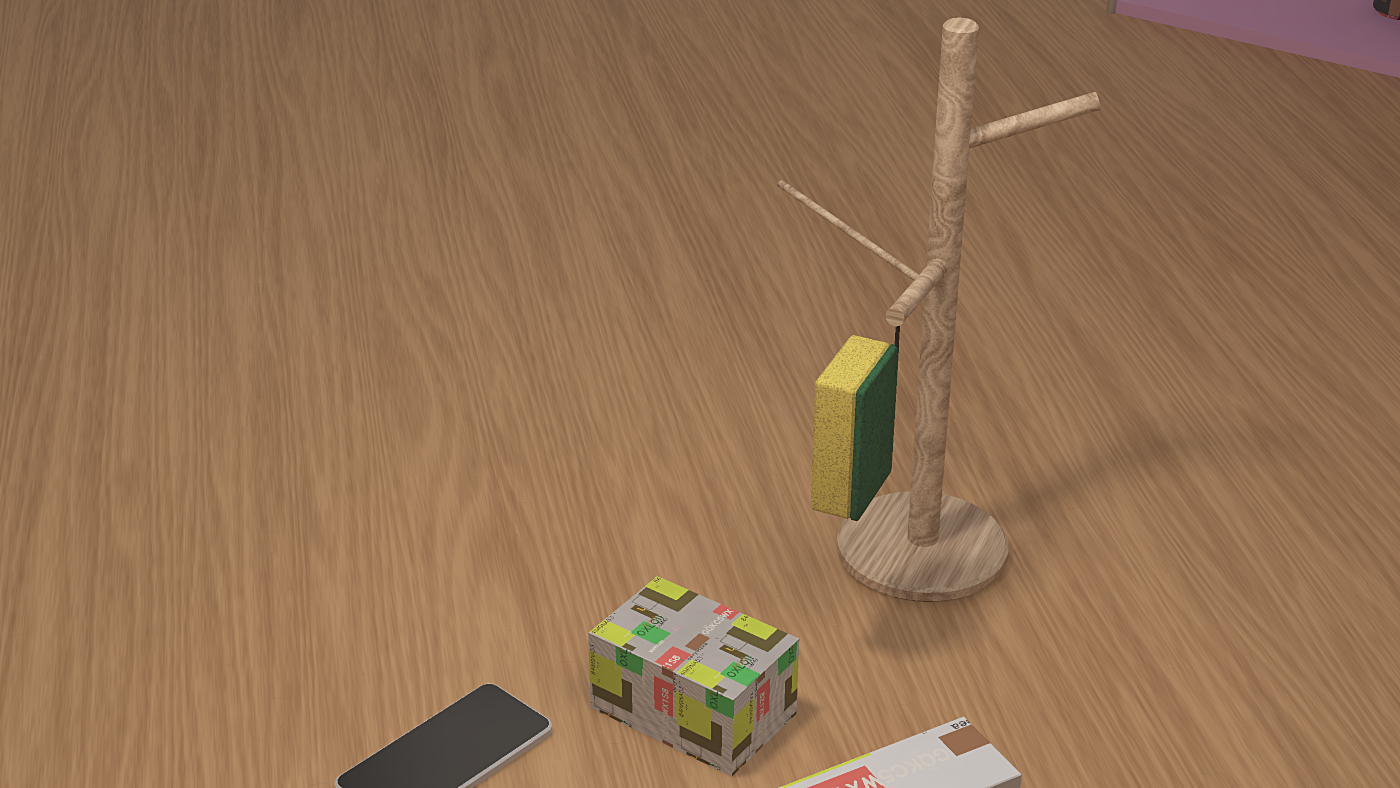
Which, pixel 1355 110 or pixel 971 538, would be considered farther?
pixel 1355 110

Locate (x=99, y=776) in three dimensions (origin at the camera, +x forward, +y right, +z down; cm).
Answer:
(145.5, -41.3, 26.3)

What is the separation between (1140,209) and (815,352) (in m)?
0.453

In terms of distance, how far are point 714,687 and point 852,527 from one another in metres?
0.291

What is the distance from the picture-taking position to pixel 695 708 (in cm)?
144.7

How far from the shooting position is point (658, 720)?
1477mm

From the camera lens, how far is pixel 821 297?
2025mm

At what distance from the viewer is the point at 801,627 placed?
159.7 cm

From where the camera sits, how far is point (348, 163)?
2268 mm

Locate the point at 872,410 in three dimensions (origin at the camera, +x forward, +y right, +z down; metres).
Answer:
(1.445, 0.118, 0.011)

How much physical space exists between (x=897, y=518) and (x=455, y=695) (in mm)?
391

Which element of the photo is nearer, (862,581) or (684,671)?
(684,671)

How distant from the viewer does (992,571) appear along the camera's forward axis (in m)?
1.637

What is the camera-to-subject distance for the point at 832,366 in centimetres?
144.5

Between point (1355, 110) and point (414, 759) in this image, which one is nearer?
point (414, 759)

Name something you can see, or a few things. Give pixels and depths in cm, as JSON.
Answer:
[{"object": "sponge", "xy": [854, 427], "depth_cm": 143.5}]

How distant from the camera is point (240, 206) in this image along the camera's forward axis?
2.181 m

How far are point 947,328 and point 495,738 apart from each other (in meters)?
0.442
